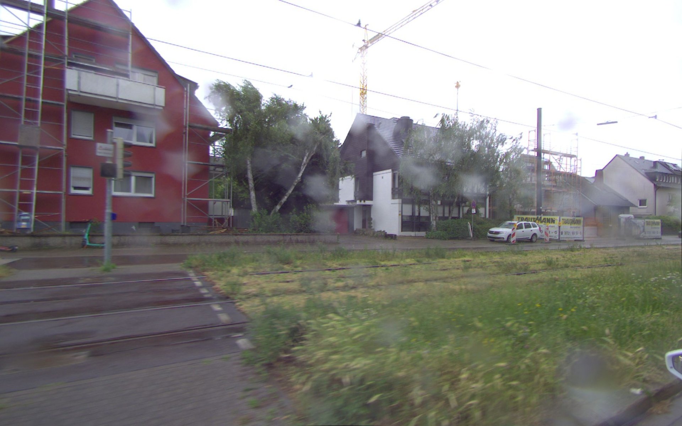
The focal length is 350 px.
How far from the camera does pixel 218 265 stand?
9.67 meters

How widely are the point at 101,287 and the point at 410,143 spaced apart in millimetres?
21797

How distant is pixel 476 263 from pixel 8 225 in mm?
20220

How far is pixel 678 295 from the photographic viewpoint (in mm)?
5387

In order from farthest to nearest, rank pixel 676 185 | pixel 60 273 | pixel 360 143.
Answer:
pixel 676 185
pixel 360 143
pixel 60 273

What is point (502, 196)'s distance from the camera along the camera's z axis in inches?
1255

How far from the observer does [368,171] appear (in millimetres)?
34105

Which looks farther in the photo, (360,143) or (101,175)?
(360,143)

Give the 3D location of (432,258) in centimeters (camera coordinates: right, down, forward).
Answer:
(318, 150, 1253)

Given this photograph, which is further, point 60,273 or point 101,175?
point 101,175

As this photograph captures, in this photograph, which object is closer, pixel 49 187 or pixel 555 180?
pixel 49 187

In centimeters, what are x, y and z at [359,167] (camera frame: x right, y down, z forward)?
(159, -452, 3438)

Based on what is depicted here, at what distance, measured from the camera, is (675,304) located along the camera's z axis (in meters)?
4.95

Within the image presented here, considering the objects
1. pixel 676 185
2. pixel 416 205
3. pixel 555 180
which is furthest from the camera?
pixel 676 185

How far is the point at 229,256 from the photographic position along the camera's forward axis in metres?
10.4

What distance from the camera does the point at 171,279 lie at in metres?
20.0

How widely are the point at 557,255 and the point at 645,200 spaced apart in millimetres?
53234

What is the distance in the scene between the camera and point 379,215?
1298 inches

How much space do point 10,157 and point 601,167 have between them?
237 feet

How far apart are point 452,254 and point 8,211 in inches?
782

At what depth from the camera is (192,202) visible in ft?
66.8

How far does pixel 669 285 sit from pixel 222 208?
69.9 ft

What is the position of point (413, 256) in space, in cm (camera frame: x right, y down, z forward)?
(256, 145, 1278)
